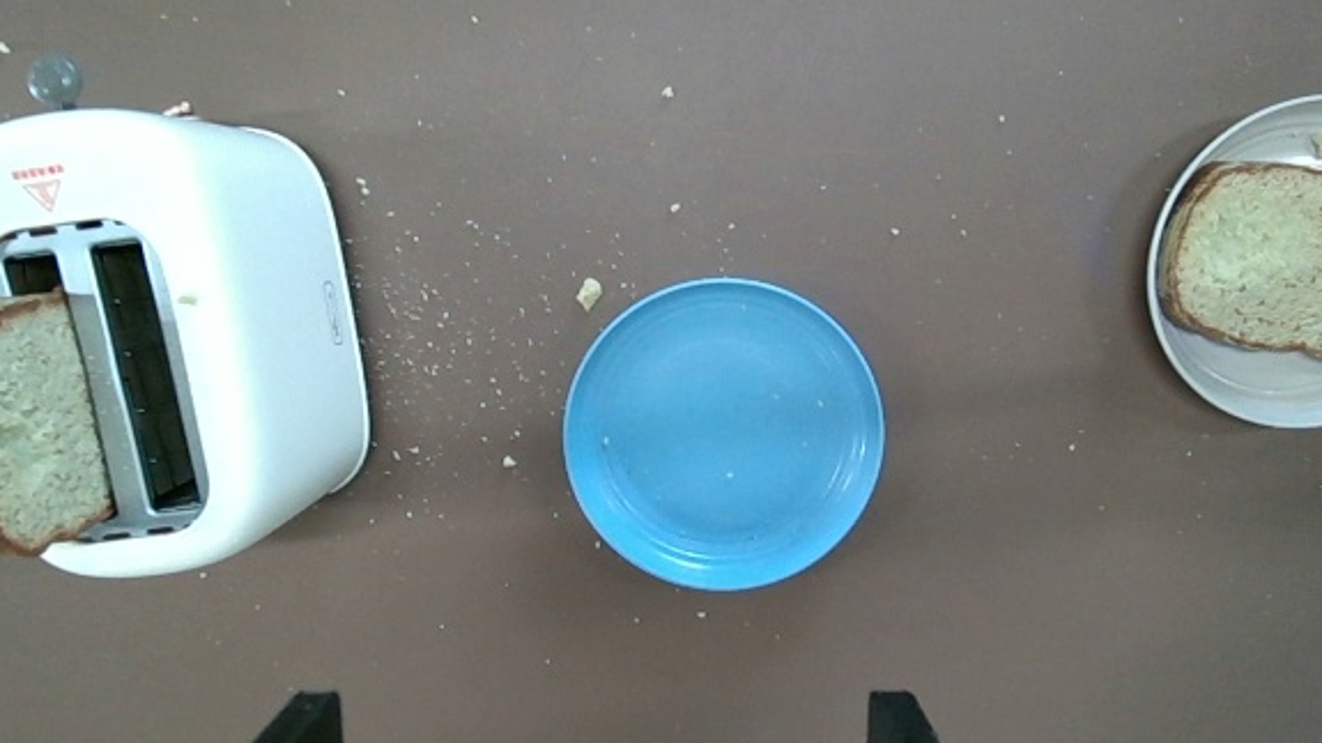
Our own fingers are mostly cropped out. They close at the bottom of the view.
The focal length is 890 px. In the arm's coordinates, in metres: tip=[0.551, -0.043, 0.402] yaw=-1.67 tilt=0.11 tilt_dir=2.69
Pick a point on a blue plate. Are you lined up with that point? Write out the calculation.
Blue plate: at (727, 408)
Spot straight below the gripper: (673, 351)
Gap right in the picture ≈ 0.034 m
Gap up in the picture ≈ -0.037 m
Picture right, in the arm's axes = (cos(yaw), sin(yaw)) = (cos(-1.67), sin(-1.67)) = (-0.099, -0.995)
Picture up, in the arm's axes = (-sin(yaw), cos(yaw)) = (0.995, -0.099)
Move = gap right × picture right + gap up × picture up = 0.034 × (-0.099, -0.995) + (-0.037) × (0.995, -0.099) = (-0.040, -0.030) m
Goal = tip + move = (0.551, -0.043) + (-0.040, -0.030) = (0.511, -0.073) m
Distance to move = √((-0.040)² + (-0.030)²) = 0.050 m
Lined up (within 0.02 m)? 0.050 ≥ 0.02, so no
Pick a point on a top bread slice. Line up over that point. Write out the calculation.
Top bread slice: at (10, 442)
Spot straight below the gripper: (673, 351)
Gap right in the picture ≈ -0.272 m
Gap up in the picture ≈ -0.001 m
Picture right, in the arm's axes = (cos(yaw), sin(yaw)) = (cos(-1.67), sin(-1.67)) = (-0.099, -0.995)
Picture up, in the arm's axes = (-sin(yaw), cos(yaw)) = (0.995, -0.099)
Move = gap right × picture right + gap up × picture up = -0.272 × (-0.099, -0.995) + (-0.001) × (0.995, -0.099) = (0.026, 0.271) m
Goal = tip + move = (0.551, -0.043) + (0.026, 0.271) = (0.577, 0.228) m
Distance to move = √(0.026² + 0.271²) = 0.272 m
Already lined up (within 0.02 m)? 0.272 ≥ 0.02, so no
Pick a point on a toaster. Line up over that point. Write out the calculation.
Toaster: at (185, 231)
Spot straight below the gripper: (673, 351)
Gap right in the picture ≈ -0.215 m
Gap up in the picture ≈ 0.084 m
Picture right, in the arm's axes = (cos(yaw), sin(yaw)) = (cos(-1.67), sin(-1.67)) = (-0.099, -0.995)
Picture up, in the arm's axes = (-sin(yaw), cos(yaw)) = (0.995, -0.099)
Move = gap right × picture right + gap up × picture up = -0.215 × (-0.099, -0.995) + 0.084 × (0.995, -0.099) = (0.105, 0.206) m
Goal = tip + move = (0.551, -0.043) + (0.105, 0.206) = (0.656, 0.163) m
Distance to move = √(0.105² + 0.206²) = 0.231 m
Already lined up (within 0.02 m)? 0.231 ≥ 0.02, so no
